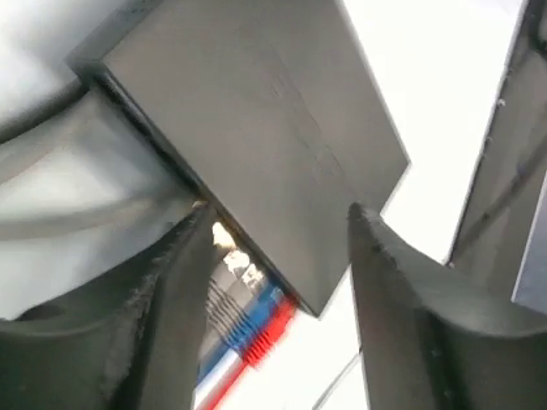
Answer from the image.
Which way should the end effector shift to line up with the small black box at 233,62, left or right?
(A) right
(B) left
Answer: (B)
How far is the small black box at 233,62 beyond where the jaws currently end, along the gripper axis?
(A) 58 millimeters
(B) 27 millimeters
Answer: (A)
